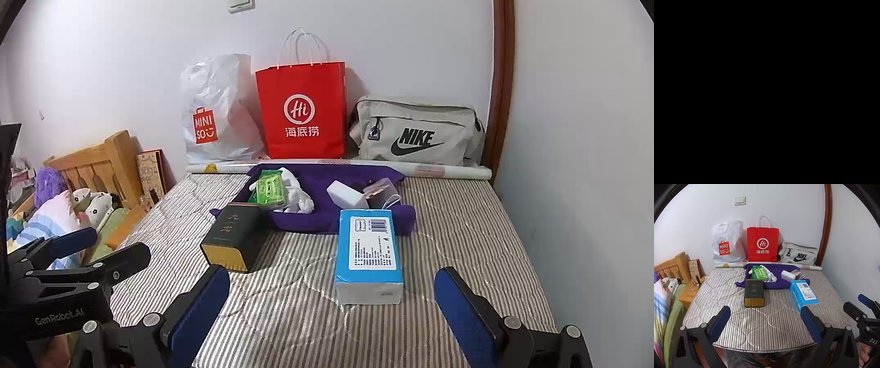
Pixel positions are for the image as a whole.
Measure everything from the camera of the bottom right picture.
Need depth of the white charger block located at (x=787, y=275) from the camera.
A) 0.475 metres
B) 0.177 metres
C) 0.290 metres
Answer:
A
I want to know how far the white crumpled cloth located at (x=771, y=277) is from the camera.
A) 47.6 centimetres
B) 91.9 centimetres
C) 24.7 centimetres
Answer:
A
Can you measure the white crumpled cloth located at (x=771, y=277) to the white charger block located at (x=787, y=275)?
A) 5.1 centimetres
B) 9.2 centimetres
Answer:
B
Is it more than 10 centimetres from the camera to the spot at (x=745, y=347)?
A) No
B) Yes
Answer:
B
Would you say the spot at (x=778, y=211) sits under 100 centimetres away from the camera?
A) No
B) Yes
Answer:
B
